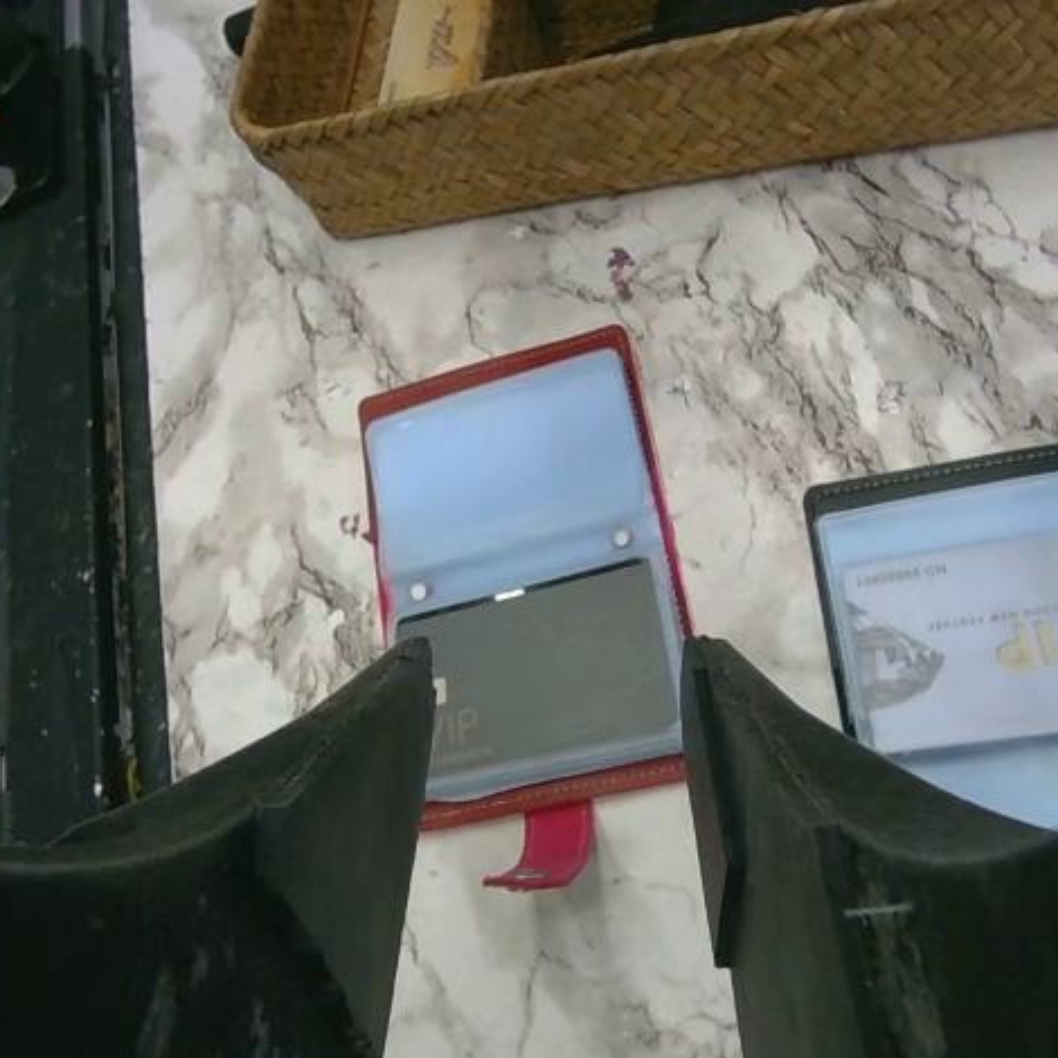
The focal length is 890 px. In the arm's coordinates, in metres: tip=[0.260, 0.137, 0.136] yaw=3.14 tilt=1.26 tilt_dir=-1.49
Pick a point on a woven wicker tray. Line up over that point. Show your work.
Woven wicker tray: at (881, 73)
Where the gripper would land: (680, 757)
Error right in the image ≈ 0.082 m
Error up in the image ≈ 0.202 m
Image right, in the arm's axes = (cos(yaw), sin(yaw)) = (cos(3.14), sin(3.14)) = (-1.000, 0.002)
Image up, in the arm's axes = (-sin(yaw), cos(yaw)) = (-0.002, -1.000)
Move = error right × image right + error up × image up = 0.082 × (-1.000, 0.002) + 0.202 × (-0.002, -1.000) = (-0.082, -0.202) m
Goal = tip + move = (0.260, 0.137) + (-0.082, -0.202) = (0.178, -0.065) m
Length of the move = √((-0.082)² + (-0.202)²) = 0.218 m
Lined up to begin with (within 0.02 m)? 0.218 ≥ 0.02, so no
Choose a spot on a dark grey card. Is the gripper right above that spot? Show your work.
Dark grey card: at (554, 669)
Where the gripper would land: (680, 757)
Error right in the image ≈ -0.037 m
Error up in the image ≈ 0.028 m
Image right, in the arm's axes = (cos(yaw), sin(yaw)) = (cos(3.14), sin(3.14)) = (-1.000, 0.002)
Image up, in the arm's axes = (-sin(yaw), cos(yaw)) = (-0.002, -1.000)
Move = error right × image right + error up × image up = -0.037 × (-1.000, 0.002) + 0.028 × (-0.002, -1.000) = (0.037, -0.028) m
Goal = tip + move = (0.260, 0.137) + (0.037, -0.028) = (0.297, 0.109) m
Length of the move = √(0.037² + (-0.028)²) = 0.046 m
Lined up (within 0.02 m)? 0.046 ≥ 0.02, so no
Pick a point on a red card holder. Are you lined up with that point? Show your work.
Red card holder: at (554, 804)
Where the gripper would land: (680, 757)
Error right in the image ≈ -0.040 m
Error up in the image ≈ -0.010 m
Image right, in the arm's axes = (cos(yaw), sin(yaw)) = (cos(3.14), sin(3.14)) = (-1.000, 0.002)
Image up, in the arm's axes = (-sin(yaw), cos(yaw)) = (-0.002, -1.000)
Move = error right × image right + error up × image up = -0.040 × (-1.000, 0.002) + (-0.010) × (-0.002, -1.000) = (0.040, 0.010) m
Goal = tip + move = (0.260, 0.137) + (0.040, 0.010) = (0.300, 0.147) m
Length of the move = √(0.040² + 0.010²) = 0.041 m
Lined up (within 0.02 m)? 0.041 ≥ 0.02, so no
